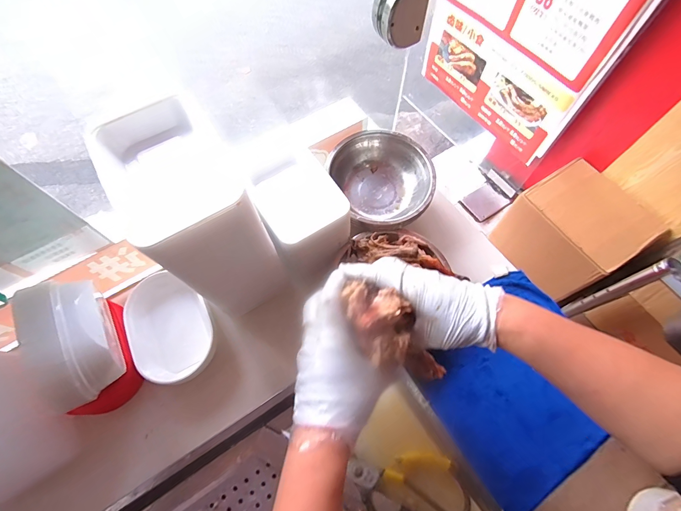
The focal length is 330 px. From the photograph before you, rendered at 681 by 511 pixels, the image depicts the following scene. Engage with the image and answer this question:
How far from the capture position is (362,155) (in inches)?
24.52

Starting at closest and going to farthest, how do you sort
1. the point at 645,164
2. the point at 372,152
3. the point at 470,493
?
the point at 470,493, the point at 372,152, the point at 645,164

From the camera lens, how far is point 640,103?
3.472 feet

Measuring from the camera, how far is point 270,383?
536 mm

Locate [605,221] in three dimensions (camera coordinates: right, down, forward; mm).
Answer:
(976, -125, 1205)

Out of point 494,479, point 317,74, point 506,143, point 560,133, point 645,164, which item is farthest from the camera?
point 317,74

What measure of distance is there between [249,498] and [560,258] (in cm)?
120.9

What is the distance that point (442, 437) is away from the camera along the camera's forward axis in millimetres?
448

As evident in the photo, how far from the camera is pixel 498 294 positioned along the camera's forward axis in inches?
12.60

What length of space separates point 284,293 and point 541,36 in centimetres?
118.9

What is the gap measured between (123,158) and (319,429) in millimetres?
342

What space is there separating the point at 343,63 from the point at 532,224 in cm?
188.2

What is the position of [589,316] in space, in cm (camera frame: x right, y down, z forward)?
(94.2, 22.9, 124.2)

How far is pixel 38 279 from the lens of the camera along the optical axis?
0.461 metres

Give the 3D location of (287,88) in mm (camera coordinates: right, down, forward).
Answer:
(-375, -1190, 2330)

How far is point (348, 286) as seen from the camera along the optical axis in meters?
0.341

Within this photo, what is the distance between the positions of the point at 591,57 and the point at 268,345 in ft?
3.995

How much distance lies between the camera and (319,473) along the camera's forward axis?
26.5 cm

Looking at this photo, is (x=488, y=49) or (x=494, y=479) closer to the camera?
(x=494, y=479)

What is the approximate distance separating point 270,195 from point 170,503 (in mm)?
437

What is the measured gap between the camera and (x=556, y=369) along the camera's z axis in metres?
0.300

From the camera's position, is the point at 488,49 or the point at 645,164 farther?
the point at 488,49

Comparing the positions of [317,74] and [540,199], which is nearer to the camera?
[540,199]
